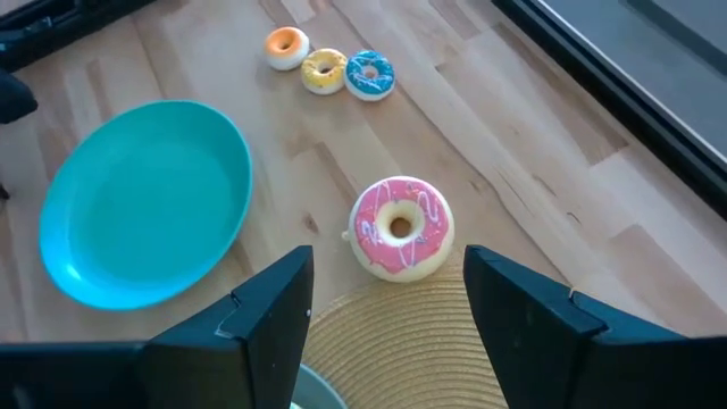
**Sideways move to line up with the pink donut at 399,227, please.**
It's 1.8 cm to the right.

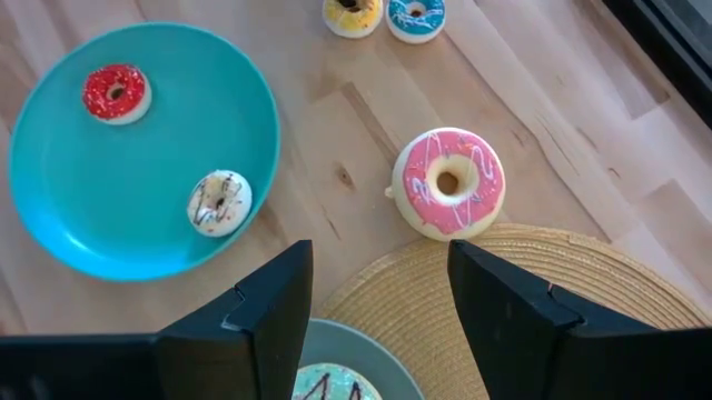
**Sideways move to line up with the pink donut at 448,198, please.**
It's 5.6 cm to the right.

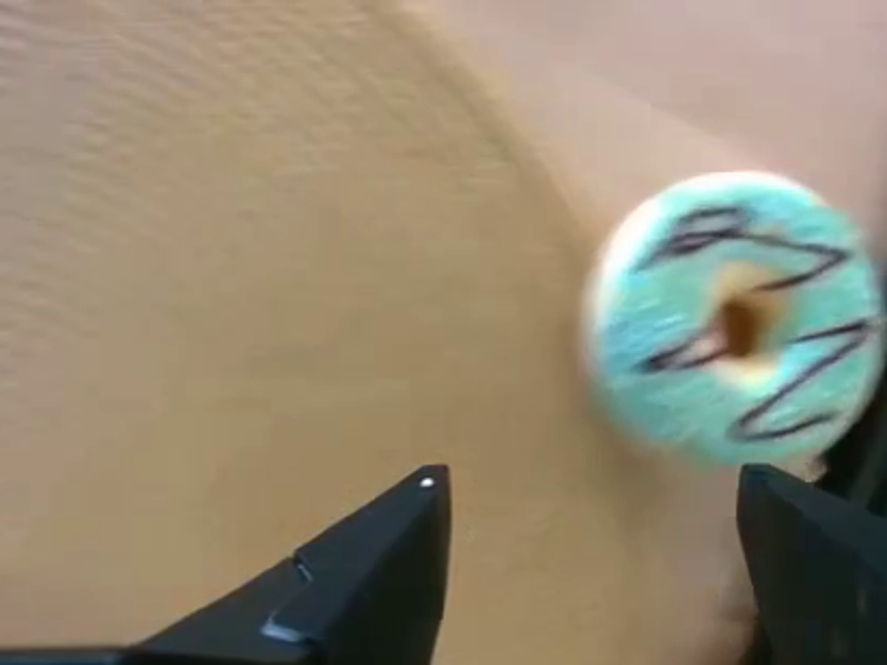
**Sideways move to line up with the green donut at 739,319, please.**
It's 4.7 cm to the right.

